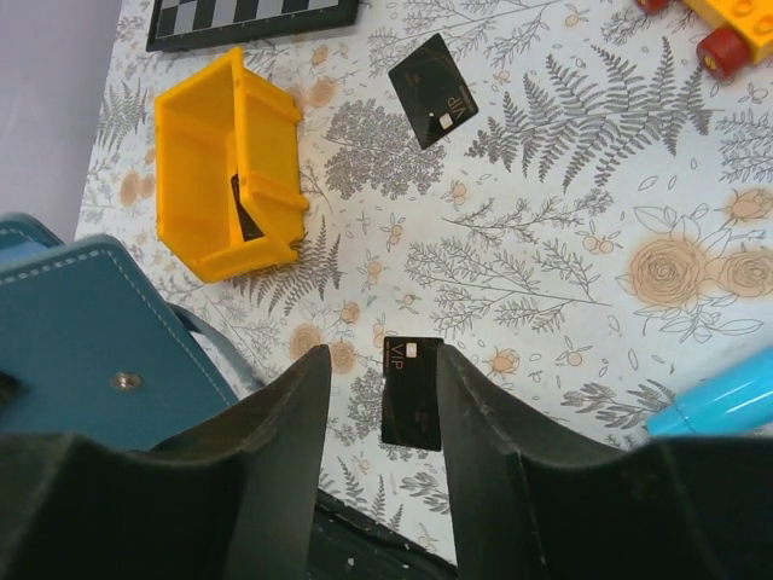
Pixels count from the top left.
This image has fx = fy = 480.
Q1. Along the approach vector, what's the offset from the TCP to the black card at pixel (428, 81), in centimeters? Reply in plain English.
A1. In the pointing direction, the distance still to close between the jaws and the black card at pixel (428, 81) is 30 centimeters.

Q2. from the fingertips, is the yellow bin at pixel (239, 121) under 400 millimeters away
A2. Yes.

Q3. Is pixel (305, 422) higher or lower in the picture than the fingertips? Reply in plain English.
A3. Pixel (305, 422) is lower in the picture.

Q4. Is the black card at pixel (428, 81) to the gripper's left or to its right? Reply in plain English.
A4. From the hand's current position, the black card at pixel (428, 81) is to the right.

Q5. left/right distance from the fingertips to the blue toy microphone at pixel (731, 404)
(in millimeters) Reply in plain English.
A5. The side offset from the fingertips to the blue toy microphone at pixel (731, 404) works out to 179 millimeters right.

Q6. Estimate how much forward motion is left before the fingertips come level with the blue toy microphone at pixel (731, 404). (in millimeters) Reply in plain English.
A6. The fingertips would draw even with the blue toy microphone at pixel (731, 404) after a forward move of 32 millimeters.

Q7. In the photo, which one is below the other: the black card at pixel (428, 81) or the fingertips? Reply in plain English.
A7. The fingertips appear below the black card at pixel (428, 81) in the photo.

